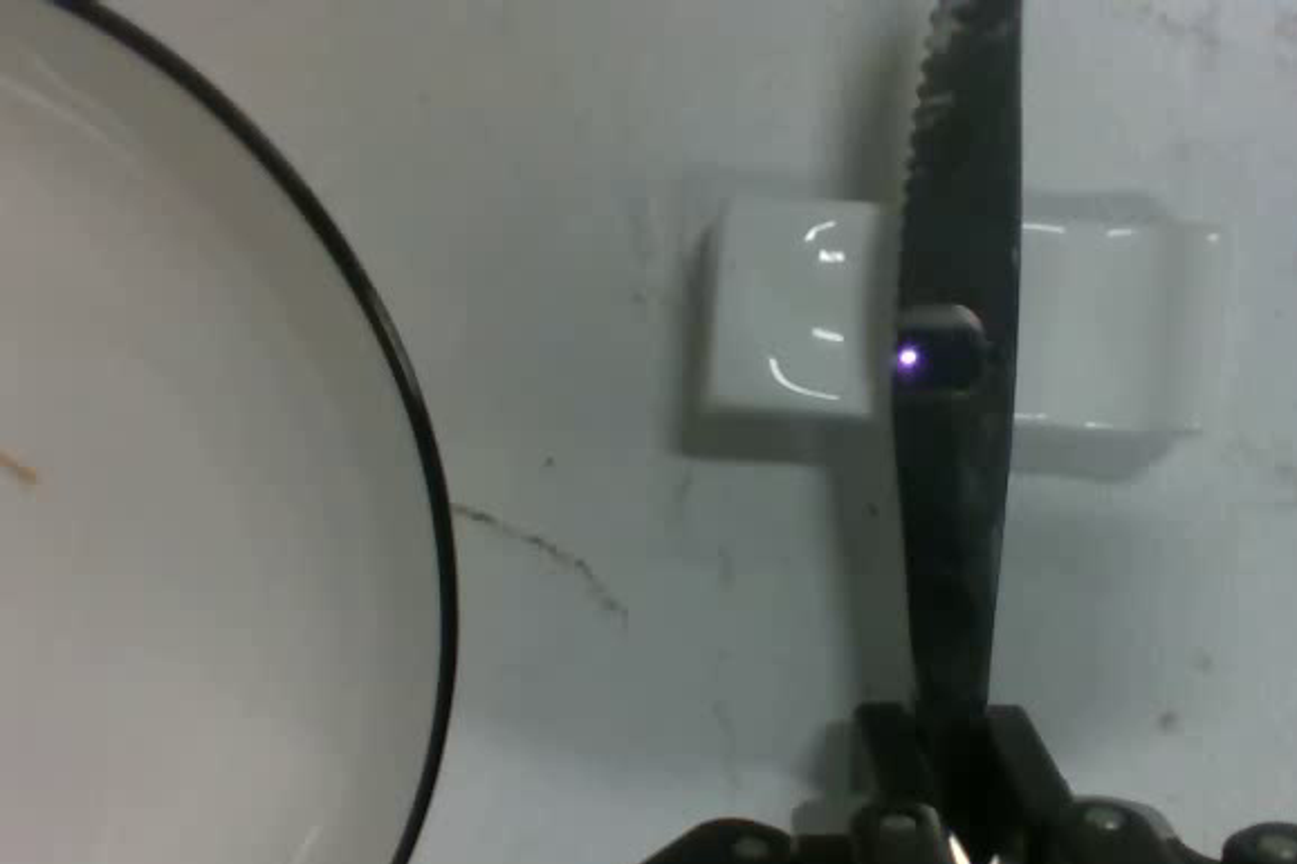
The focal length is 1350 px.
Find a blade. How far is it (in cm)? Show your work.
Pixel: (954, 360)
Endpoints: (896, 353), (1013, 359)
Size in the image = √((1013 - 896)² + (359 - 353)²) = 117 px
Actual size ≈ 1.4 cm
Depth = focal length · actual size / size in the image = 1350 · 1.4 / 117 = 16.2 cm
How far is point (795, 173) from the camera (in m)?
0.20
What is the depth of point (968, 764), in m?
0.17
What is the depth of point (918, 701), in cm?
17.4
